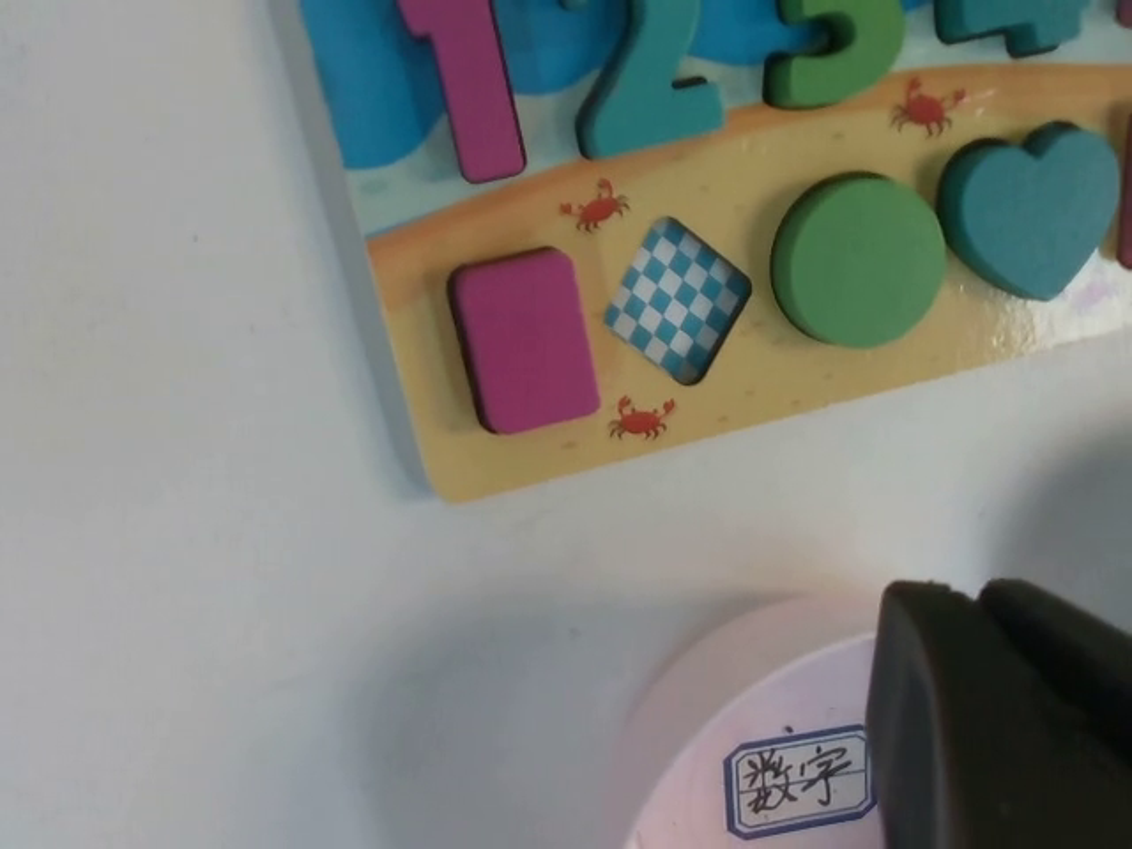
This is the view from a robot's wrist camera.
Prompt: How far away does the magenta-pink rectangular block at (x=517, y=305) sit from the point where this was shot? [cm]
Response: 21 cm or so.

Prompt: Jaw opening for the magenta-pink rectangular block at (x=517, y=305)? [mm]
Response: I'd estimate 24 mm.

